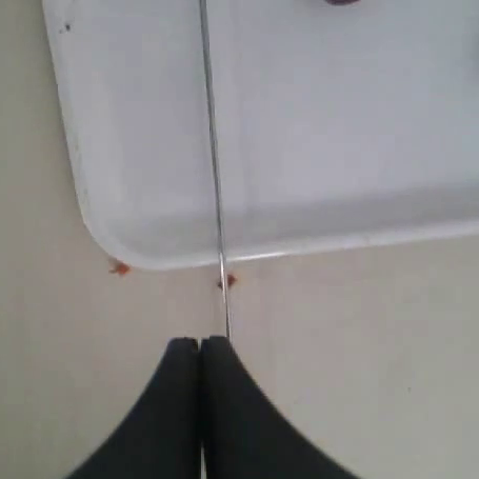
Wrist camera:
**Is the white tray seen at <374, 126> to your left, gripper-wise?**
nope

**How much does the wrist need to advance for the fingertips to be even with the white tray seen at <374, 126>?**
Around 0.11 meters to go.

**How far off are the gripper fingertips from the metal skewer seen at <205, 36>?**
About 0.13 meters straight-line.

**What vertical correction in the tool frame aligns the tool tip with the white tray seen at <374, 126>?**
You'd move 0.04 meters up.

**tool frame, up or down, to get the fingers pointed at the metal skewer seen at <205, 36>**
Shift up.

